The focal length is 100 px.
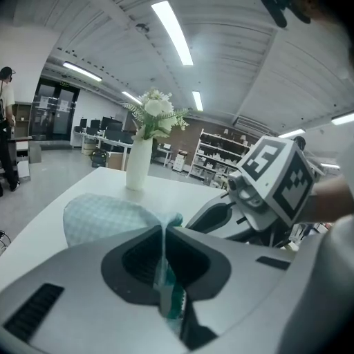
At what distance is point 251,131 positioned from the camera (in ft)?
12.47

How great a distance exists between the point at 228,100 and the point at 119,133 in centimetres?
336.2

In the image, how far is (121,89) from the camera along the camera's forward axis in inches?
112.28

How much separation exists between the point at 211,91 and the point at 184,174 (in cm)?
310.9

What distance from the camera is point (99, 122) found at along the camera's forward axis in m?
2.50

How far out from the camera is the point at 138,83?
269.2cm

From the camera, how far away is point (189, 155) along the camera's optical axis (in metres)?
4.49

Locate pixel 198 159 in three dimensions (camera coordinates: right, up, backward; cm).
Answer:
(86.0, 71.2, -421.4)

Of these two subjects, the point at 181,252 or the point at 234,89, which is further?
the point at 234,89

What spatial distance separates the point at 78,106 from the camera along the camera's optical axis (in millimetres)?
2573

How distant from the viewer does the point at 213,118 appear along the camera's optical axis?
4.17 metres

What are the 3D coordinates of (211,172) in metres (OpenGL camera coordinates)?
(1.363, 0.147, -4.044)

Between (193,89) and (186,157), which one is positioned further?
(186,157)

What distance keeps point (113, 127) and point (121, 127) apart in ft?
0.82

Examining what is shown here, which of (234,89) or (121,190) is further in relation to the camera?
(234,89)

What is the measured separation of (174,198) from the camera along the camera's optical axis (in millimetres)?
385

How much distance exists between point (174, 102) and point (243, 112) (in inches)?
105.52
